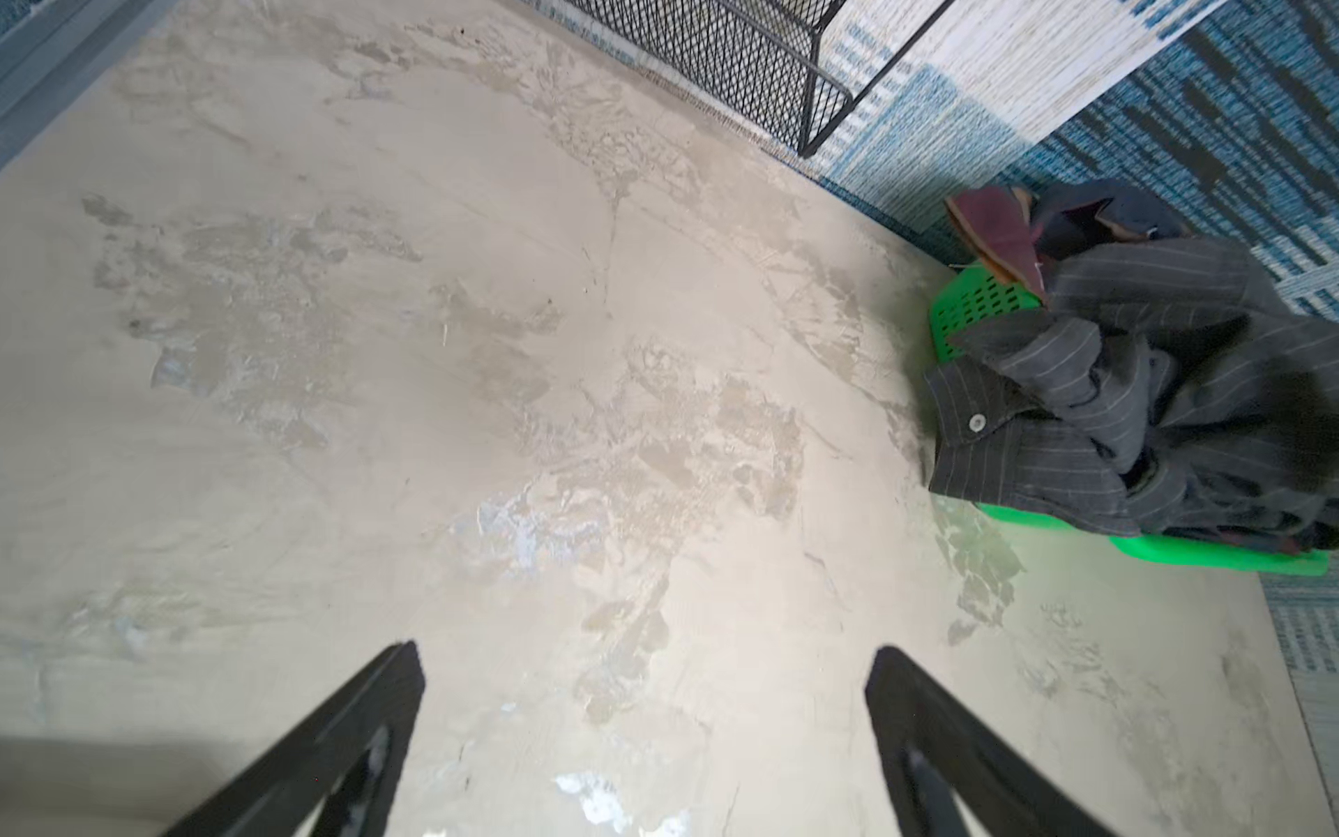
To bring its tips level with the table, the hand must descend 15.4 cm.
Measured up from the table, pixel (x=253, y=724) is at 0.0 cm.
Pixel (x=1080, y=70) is 15.1 cm above the table.
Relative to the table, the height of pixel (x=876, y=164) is 2.5 cm.
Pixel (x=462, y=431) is 0.0 cm above the table.
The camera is 25.1 cm above the table.
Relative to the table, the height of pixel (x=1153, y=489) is 11.2 cm.
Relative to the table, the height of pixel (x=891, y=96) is 7.3 cm.
